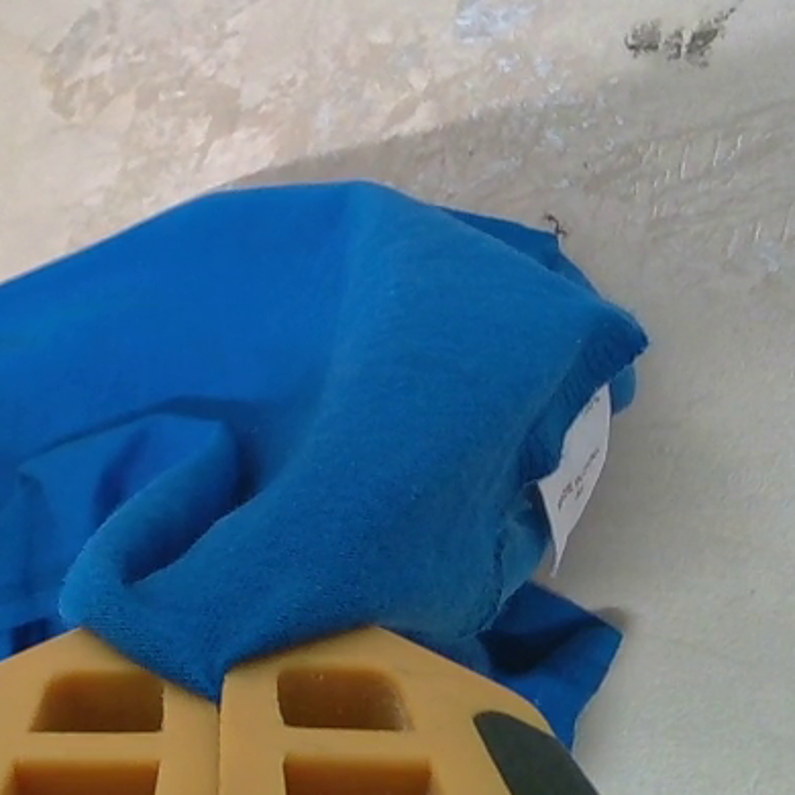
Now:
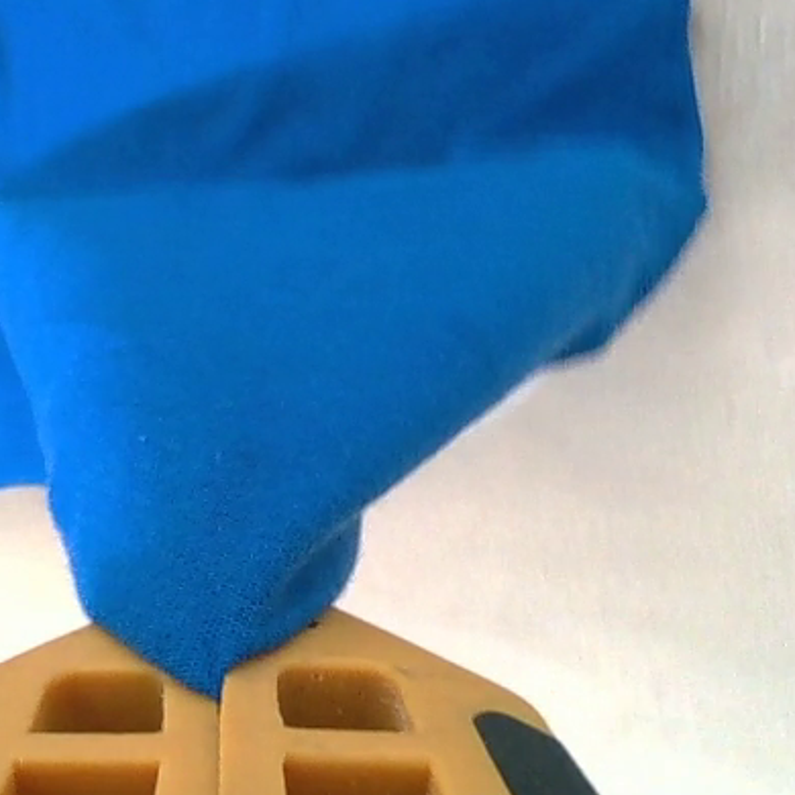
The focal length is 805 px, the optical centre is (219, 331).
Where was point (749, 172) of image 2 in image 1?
[673, 270]
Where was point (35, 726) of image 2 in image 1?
on the gripper
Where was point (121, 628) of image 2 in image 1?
on the gripper
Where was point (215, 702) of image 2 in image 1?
on the gripper
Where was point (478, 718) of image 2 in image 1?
on the gripper
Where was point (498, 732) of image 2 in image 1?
on the gripper
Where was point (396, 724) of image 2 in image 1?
on the gripper
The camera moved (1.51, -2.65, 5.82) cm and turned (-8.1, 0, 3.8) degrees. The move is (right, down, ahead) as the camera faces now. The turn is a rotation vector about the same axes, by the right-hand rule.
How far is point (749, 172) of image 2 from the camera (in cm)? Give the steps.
In image 1: (673, 270)
Lens distortion: small
Corrected for the turn = (673, 270) rotated by (8.1, 0, -3.8) degrees = (675, 123)
Disparity in x = 675 - 749 = -74 px
Pixels from centre = 675 - 219 = 456 px
Depth = (focal length * move right - pixels from centre * move ahead) / disparity = (805 * 1.51 - 456 * 5.82) / (-74) = (1215.55 - 2653.92) / (-74) = -1438.37 / (-74) = 19.4 cm
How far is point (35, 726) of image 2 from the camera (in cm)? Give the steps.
In image 1: it moves with the camera, so can't triangulate
Depth by eye ≈ 6.3 cm
